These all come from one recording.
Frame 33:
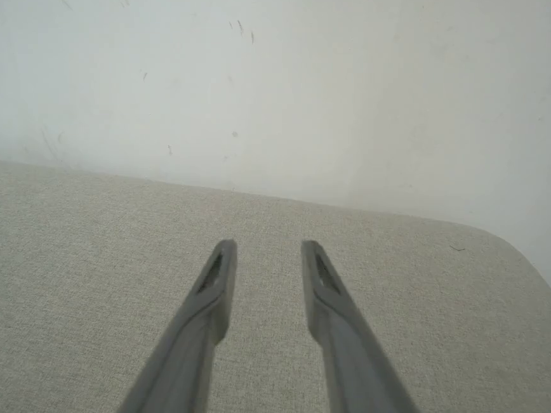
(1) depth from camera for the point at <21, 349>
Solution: 8.5 inches
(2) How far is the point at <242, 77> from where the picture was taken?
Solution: 19.1 inches
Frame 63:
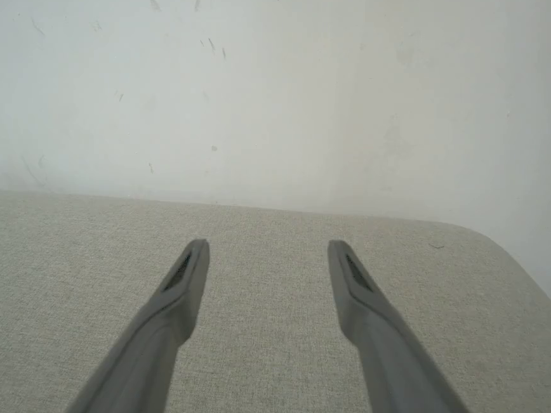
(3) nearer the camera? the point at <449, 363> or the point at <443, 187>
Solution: the point at <449, 363>
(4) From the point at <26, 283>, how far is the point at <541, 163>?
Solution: 28.3 inches
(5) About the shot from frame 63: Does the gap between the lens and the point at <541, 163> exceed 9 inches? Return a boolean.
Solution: true
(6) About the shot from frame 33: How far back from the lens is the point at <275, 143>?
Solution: 21.2 inches
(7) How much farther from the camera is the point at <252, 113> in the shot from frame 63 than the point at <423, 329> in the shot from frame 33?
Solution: 9.2 inches
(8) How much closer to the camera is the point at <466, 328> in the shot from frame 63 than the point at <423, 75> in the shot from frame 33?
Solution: 6.3 inches
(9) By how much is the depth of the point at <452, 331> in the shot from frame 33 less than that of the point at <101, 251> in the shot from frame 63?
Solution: 2.3 inches
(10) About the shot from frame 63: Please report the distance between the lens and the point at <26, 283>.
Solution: 11.3 inches
